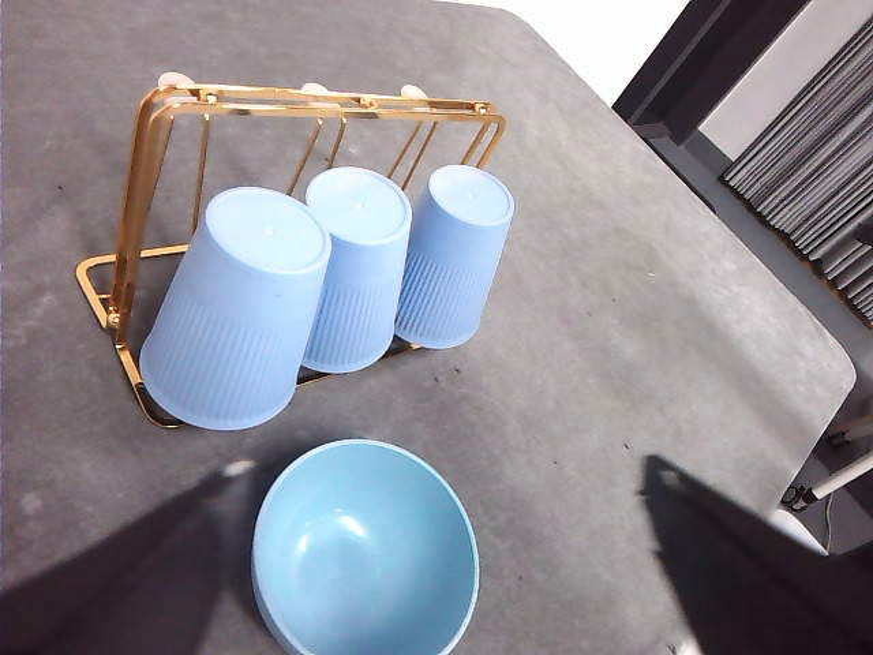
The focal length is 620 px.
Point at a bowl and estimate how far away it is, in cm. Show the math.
Location: (364, 558)
Endpoints: (254, 547), (475, 547)
Size in the image = 475 - 254 = 221 px
Physical size ≈ 11.9 cm
Depth = focal length * physical size / size in the image = 620 * 11.9 / 221 = 33.4 cm
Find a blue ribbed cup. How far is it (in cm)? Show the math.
Location: (223, 348)
Endpoints: (194, 423), (293, 199)
Size in the image = sqrt((293 - 194)^2 + (423 - 199)^2) = 245 px
Physical size ≈ 12.6 cm
Depth = focal length * physical size / size in the image = 620 * 12.6 / 245 = 31.9 cm
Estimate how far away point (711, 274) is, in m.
0.814
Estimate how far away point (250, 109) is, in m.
0.291
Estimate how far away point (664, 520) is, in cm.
11.0
